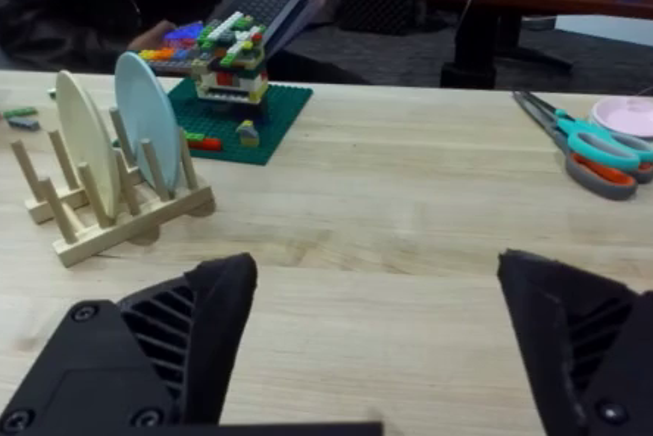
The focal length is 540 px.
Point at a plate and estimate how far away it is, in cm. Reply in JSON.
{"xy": [84, 134], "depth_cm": 39.6}
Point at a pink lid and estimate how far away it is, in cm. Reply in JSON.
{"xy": [627, 115], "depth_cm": 56.3}
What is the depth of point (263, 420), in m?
0.311
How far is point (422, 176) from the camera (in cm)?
50.1
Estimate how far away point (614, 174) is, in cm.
47.6
